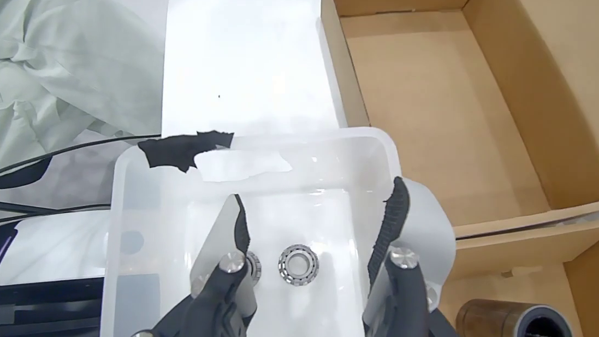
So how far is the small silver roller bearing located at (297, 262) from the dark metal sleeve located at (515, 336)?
Around 17.5 centimeters
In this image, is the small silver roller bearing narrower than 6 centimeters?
Yes
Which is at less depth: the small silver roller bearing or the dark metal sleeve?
The dark metal sleeve
